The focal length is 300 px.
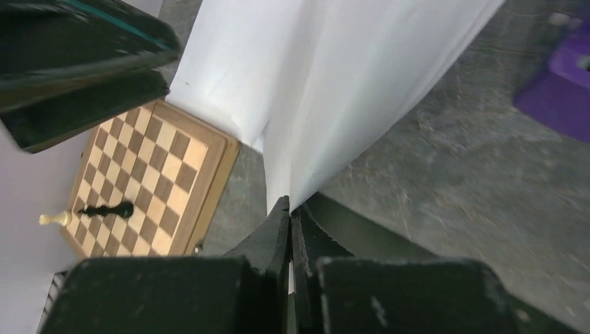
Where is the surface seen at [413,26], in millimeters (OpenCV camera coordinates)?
(52, -62, 130)

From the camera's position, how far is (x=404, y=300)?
0.101 ft

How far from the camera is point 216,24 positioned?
0.40 metres

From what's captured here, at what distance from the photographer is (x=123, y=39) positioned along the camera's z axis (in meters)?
0.11

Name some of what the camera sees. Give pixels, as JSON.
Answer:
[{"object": "sheet", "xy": [334, 90]}]

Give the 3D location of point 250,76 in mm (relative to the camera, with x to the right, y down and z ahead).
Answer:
(-52, -110, 362)

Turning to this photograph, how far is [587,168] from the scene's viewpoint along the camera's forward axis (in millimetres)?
208

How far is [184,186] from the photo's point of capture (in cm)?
36.9

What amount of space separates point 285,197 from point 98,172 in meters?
0.44

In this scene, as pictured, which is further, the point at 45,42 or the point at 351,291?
the point at 45,42

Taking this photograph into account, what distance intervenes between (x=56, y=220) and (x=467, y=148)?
0.59 meters

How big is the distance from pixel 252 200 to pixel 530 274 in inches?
10.20

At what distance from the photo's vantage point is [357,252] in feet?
0.93

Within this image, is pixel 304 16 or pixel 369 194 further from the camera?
pixel 304 16

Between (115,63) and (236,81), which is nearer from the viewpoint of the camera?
(115,63)

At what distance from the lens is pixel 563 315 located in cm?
20.9

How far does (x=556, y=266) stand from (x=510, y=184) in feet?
0.21

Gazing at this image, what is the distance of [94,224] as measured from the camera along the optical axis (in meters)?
0.46
